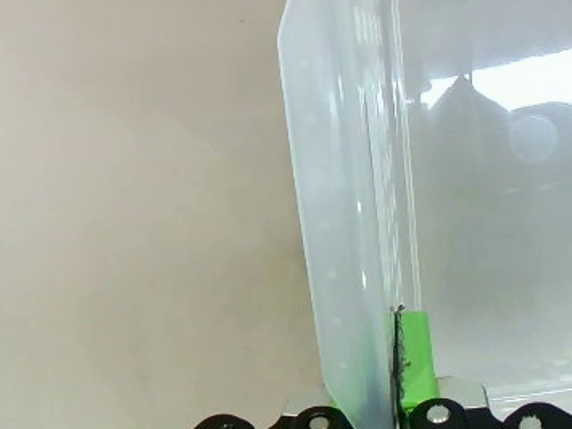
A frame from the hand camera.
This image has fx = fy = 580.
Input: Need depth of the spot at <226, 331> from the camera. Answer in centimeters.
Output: About 22.0 cm.
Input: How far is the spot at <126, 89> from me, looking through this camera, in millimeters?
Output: About 194 mm.
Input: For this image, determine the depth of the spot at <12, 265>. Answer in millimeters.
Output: About 223 mm.
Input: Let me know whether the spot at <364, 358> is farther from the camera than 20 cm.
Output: No.
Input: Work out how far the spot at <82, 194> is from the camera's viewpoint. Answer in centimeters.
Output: About 20.8 cm.
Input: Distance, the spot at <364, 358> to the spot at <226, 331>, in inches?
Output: About 4.6 in.
